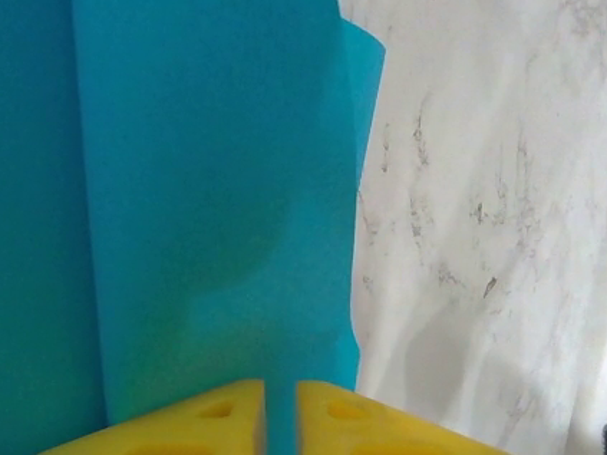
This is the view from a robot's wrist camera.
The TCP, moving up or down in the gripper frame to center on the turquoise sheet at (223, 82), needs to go 52mm up.
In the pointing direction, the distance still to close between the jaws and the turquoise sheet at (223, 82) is 11mm.
